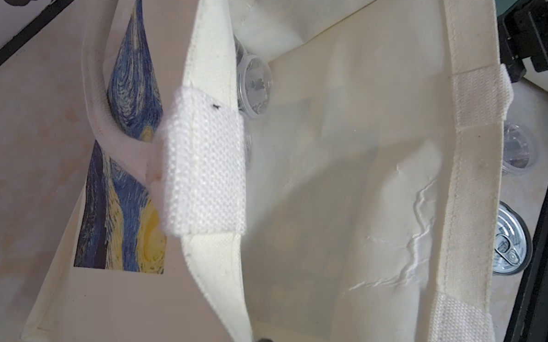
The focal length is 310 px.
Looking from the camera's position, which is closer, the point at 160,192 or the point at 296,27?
the point at 160,192

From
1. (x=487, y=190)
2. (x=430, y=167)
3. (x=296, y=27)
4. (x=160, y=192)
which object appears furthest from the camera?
(x=296, y=27)

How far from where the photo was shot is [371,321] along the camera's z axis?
21.7cm

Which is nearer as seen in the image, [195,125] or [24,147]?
[195,125]

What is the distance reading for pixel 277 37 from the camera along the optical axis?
0.324 metres

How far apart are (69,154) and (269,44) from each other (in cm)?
26.6

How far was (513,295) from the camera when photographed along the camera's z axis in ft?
1.315

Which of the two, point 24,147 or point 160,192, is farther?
point 24,147

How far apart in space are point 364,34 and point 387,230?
6.26 inches

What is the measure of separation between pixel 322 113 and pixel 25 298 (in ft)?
1.164

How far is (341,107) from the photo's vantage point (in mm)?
296

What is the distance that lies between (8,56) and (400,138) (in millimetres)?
501

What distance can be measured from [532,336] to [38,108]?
0.655 metres

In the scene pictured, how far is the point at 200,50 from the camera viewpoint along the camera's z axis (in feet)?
0.278

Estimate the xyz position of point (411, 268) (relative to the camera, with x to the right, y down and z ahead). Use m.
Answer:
(0.095, 0.064, 0.223)

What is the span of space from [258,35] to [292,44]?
3.6cm

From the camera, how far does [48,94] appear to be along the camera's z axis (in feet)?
1.234

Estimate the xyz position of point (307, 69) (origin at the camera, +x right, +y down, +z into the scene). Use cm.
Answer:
(3.2, -9.5, 32.3)

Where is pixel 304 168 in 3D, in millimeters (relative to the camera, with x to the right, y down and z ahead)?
(29, -2, 313)

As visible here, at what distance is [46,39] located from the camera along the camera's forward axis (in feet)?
1.322

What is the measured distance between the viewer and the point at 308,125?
316 mm

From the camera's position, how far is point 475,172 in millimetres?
228

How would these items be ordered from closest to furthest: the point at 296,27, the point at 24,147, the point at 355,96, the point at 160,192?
the point at 160,192
the point at 355,96
the point at 296,27
the point at 24,147
